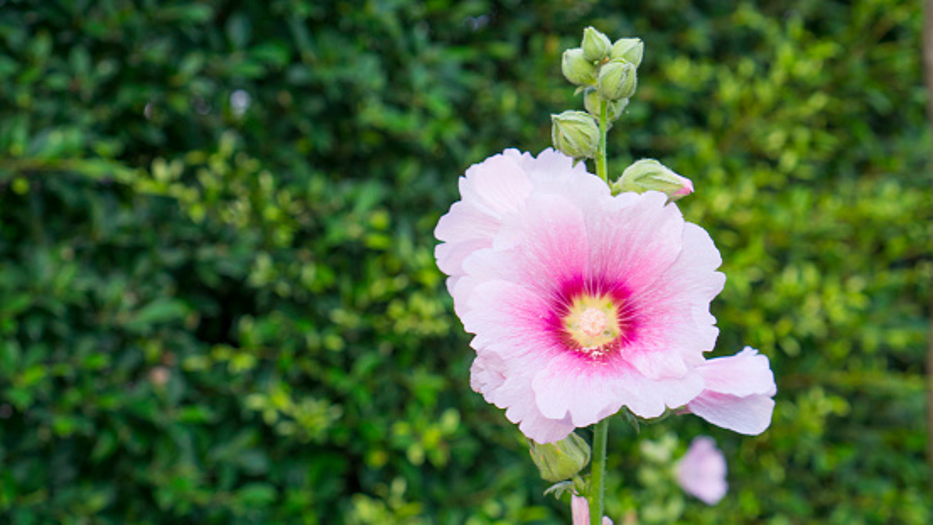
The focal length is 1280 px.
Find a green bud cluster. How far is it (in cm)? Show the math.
Pixel: (598, 88)
Endpoints: (569, 156), (620, 39)
Size in pixels = sqrt((620 - 569)^2 + (156 - 39)^2) = 128 px
Real size: about 4.4 cm
Distance from the camera = focal length * real size / size in pixels = 1280 * 4.4 / 128 = 44.0 cm
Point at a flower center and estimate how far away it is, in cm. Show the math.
Pixel: (593, 324)
Endpoints: (591, 296), (594, 355)
Size in pixels = sqrt((594 - 591)^2 + (355 - 296)^2) = 59 px
Real size: about 1.9 cm
Distance from the camera = focal length * real size / size in pixels = 1280 * 1.9 / 59 = 41.2 cm
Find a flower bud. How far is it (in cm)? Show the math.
Pixel: (653, 179)
Endpoints: (621, 176), (692, 184)
Size in pixels = sqrt((692 - 621)^2 + (184 - 176)^2) = 71 px
Real size: about 2.4 cm
Distance from the camera = focal length * real size / size in pixels = 1280 * 2.4 / 71 = 43.3 cm
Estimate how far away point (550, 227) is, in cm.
40.3
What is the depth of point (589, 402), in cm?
38.8
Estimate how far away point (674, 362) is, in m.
0.391
